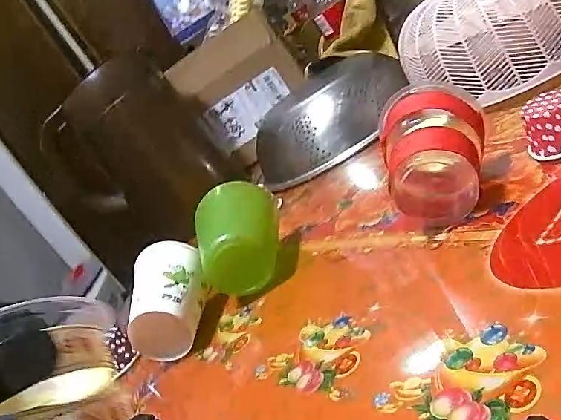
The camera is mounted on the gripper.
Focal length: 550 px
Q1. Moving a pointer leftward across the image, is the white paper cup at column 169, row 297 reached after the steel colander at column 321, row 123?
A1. yes

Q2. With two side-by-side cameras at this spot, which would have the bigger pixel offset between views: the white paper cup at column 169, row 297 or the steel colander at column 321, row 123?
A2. the white paper cup

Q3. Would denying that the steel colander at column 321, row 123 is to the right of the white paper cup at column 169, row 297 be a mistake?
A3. yes

